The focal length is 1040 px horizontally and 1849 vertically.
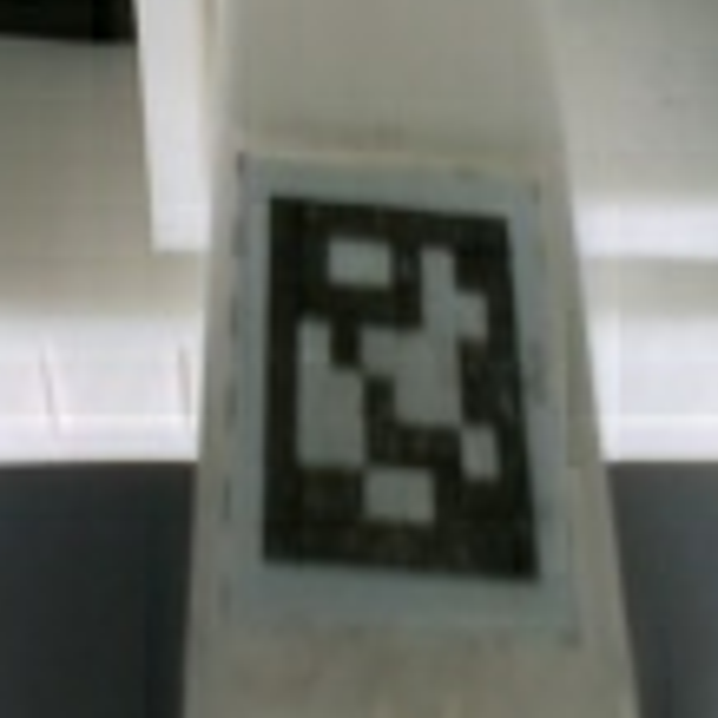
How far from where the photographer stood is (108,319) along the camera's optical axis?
0.456 feet

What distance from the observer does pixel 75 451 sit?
0.149 m

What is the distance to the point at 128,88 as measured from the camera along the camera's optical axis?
15.0 centimetres

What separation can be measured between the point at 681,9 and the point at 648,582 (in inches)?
4.19

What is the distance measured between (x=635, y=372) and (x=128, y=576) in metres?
0.122

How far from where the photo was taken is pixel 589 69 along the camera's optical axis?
0.148 m

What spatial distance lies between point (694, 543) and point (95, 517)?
13.0cm

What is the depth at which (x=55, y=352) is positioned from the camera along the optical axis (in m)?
0.141

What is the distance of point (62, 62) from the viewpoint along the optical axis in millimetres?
151

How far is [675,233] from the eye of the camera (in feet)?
0.466

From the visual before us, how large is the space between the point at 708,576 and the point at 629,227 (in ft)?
0.373

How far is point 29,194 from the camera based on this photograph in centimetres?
14.3

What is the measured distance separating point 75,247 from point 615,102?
0.247ft

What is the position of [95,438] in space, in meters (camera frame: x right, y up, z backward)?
(-0.038, -0.006, -0.148)

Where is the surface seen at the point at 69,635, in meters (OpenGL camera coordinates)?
(-0.068, -0.036, -0.240)

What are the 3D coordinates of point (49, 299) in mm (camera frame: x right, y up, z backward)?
(-42, 4, -138)

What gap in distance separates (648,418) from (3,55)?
10.1cm

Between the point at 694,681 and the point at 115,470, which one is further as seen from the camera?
the point at 694,681

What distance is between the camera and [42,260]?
0.458 feet
